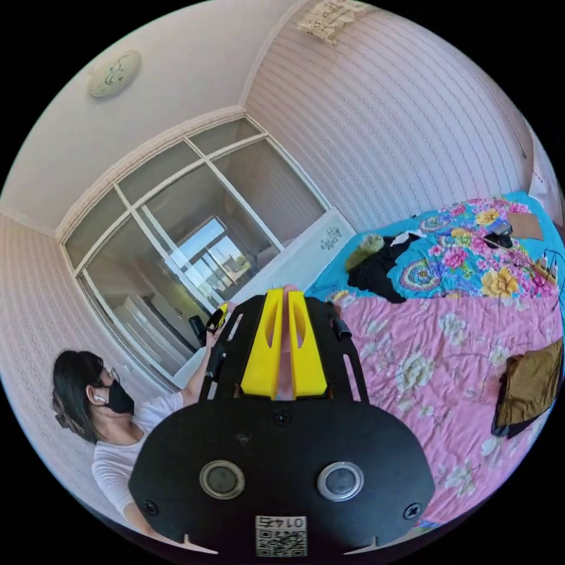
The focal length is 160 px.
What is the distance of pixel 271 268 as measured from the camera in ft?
5.81

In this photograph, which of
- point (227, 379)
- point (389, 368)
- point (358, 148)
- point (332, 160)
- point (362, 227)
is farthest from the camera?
point (362, 227)

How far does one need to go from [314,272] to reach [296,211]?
868 millimetres

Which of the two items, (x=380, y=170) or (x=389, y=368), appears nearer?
(x=389, y=368)

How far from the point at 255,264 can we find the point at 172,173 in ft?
5.06

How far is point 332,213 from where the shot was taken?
6.873 ft

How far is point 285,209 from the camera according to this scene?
6.604 ft

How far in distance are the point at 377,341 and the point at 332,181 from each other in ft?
6.55

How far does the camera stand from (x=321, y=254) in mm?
1978

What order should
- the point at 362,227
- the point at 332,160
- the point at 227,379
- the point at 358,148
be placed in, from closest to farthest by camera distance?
1. the point at 227,379
2. the point at 358,148
3. the point at 332,160
4. the point at 362,227

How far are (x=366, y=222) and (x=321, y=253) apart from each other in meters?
0.80

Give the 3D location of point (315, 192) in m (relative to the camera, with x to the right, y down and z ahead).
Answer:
(0.451, -1.370, 2.097)

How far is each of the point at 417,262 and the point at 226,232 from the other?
1.91m

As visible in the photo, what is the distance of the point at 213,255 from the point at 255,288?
62.2cm

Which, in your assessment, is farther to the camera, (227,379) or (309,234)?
(309,234)

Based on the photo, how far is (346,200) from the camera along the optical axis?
1.95 meters

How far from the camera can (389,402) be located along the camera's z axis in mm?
511

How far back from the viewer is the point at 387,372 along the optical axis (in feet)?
2.09

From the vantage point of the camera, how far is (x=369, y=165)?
139.2 cm

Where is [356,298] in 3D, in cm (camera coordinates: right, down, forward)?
(57.4, 7.2, 121.8)

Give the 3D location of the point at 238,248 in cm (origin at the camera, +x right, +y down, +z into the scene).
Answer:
(-52.4, -47.6, 186.3)

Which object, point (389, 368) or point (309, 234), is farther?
point (309, 234)

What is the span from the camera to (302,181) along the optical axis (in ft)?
6.82
